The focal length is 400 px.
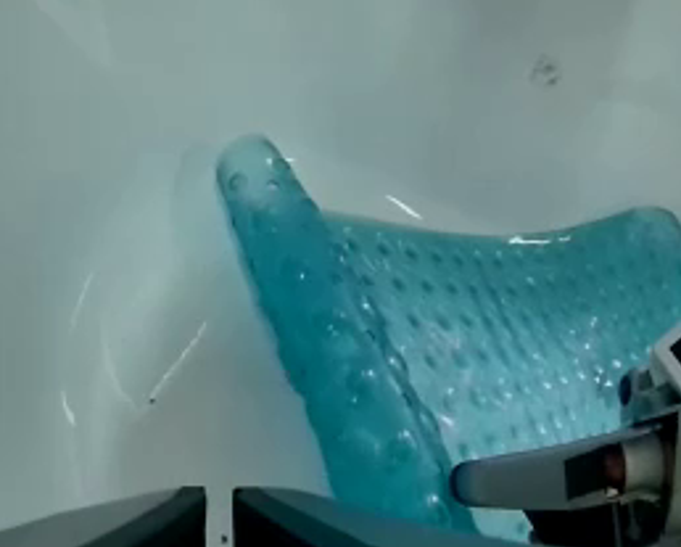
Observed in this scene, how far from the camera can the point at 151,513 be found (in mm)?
74

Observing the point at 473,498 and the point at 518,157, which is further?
the point at 518,157

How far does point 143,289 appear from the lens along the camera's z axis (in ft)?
0.755

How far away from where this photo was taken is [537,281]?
539 mm

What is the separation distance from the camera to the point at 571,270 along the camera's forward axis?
1.874 feet

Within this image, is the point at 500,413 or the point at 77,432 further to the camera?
the point at 500,413

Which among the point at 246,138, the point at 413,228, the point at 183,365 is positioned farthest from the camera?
the point at 413,228

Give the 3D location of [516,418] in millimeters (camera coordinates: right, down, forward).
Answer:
(174, 135, 379)

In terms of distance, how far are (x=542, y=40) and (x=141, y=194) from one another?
0.415 metres

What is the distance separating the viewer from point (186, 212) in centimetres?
27.3

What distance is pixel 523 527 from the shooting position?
305 mm

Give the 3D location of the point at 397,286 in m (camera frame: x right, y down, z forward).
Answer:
(0.052, 0.012, 0.380)

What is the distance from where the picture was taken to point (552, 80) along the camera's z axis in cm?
42.2

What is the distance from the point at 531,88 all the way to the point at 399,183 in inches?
7.08

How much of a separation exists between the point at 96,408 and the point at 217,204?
0.177 meters

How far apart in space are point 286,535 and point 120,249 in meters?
0.210

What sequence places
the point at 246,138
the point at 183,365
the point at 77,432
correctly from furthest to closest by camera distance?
the point at 246,138 → the point at 183,365 → the point at 77,432

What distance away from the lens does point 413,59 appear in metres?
0.352

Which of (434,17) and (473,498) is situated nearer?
(473,498)

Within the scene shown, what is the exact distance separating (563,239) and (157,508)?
25.11 inches

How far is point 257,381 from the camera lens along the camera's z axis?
244mm

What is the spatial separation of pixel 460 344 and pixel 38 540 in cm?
37.7

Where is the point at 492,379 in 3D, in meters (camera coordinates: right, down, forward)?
(0.150, 0.099, 0.390)
